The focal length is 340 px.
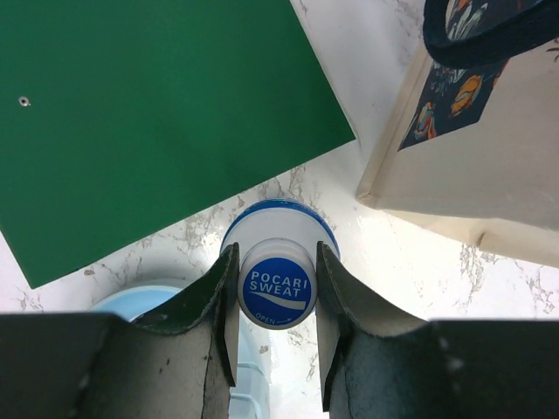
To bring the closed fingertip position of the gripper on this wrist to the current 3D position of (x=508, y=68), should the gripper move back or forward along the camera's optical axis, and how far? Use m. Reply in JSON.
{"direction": "forward", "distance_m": 0.027}

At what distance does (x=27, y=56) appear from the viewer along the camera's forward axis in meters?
0.26

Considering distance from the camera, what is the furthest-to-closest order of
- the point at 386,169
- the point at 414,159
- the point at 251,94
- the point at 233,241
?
1. the point at 386,169
2. the point at 251,94
3. the point at 414,159
4. the point at 233,241

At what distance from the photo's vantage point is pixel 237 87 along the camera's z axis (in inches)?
10.98

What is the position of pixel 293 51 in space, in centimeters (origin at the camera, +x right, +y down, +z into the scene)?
(0.8, -13.3, 28.4)

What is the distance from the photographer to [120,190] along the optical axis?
0.27 meters

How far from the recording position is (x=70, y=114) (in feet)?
0.86

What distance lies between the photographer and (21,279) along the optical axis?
13.20 inches

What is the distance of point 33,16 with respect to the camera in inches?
10.23

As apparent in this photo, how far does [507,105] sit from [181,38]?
0.24 meters

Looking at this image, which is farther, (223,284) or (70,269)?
(70,269)

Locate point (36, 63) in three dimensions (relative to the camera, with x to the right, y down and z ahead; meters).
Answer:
(-0.190, -0.113, 0.260)

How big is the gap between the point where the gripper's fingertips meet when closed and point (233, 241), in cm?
2.1

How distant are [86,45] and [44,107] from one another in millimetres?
58

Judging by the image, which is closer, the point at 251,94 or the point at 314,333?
the point at 251,94

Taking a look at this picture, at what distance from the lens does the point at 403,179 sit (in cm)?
26.7

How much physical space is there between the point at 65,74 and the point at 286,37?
176 mm

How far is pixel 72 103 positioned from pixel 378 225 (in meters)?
0.29

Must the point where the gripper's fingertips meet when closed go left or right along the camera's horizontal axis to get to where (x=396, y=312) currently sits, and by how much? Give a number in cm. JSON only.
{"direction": "right", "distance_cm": 2.7}

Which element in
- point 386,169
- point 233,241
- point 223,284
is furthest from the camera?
point 386,169

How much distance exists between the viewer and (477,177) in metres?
0.17

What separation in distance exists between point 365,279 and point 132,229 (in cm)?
22.3

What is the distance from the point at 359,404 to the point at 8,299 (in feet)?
1.30

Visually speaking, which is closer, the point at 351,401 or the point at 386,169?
the point at 351,401

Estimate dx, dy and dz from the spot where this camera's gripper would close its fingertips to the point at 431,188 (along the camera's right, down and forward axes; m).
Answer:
(0.092, -0.032, 0.061)

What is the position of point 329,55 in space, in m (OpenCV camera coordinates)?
(0.044, -0.152, 0.333)

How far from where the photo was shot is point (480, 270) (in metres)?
0.35
